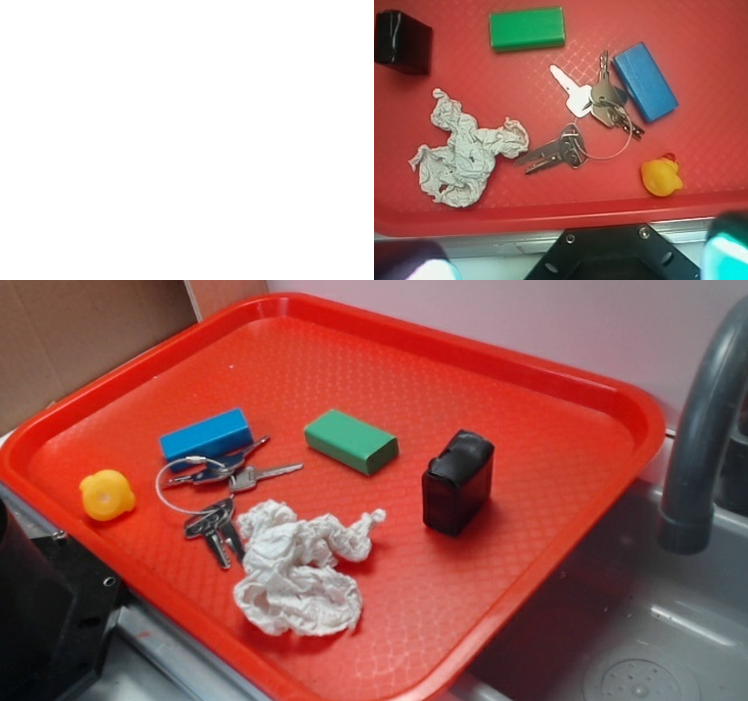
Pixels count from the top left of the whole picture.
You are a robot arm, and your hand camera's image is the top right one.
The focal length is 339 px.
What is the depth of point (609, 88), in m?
0.295
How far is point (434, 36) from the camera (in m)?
0.299
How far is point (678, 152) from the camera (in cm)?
29.6
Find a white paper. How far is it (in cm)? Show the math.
Location: (464, 154)
Endpoints: (446, 205), (477, 126)
Apparent size = √((477 − 446)² + (205 − 126)²) = 85 px
Actual size ≈ 7.1 cm
Depth = focal length × actual size ÷ apparent size = 339 × 7.1 ÷ 85 = 28.3 cm
